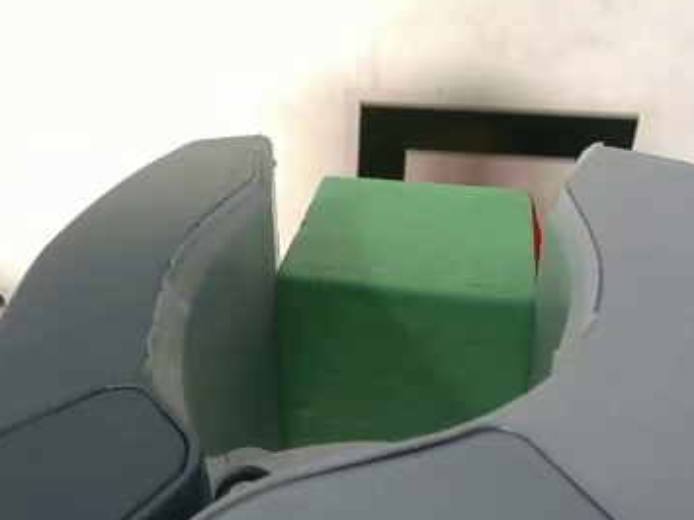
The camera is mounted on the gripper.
Looking at this photo, what's the depth of the spot at [651, 131]? A rough figure will do.
Answer:
From the lens, the spot at [651, 131] is about 28 centimetres away.
Q: distance between the spot at [214, 34] and the spot at [651, 131]? A rough figure will do.
Answer:
The distance of the spot at [214, 34] from the spot at [651, 131] is about 16 centimetres.
Give me the range from the camera to the spot at [210, 135]. A rough figure will do.
Answer:
Looking through the camera, the spot at [210, 135] is about 29 centimetres away.
nearer the camera? the spot at [214, 34] or the spot at [8, 192]
Answer:
Weighing the spot at [214, 34] against the spot at [8, 192] for camera distance, the nearer is the spot at [214, 34].
Roughly how far is the spot at [88, 112] from the spot at [362, 22] in the actual scene? A rough figure will do.
Answer:
The distance of the spot at [88, 112] from the spot at [362, 22] is about 11 centimetres.
what's the real distance the spot at [210, 135] to the spot at [436, 94]
A rough figure will do.
Answer:
Between the spot at [210, 135] and the spot at [436, 94], the distance is 9 centimetres.
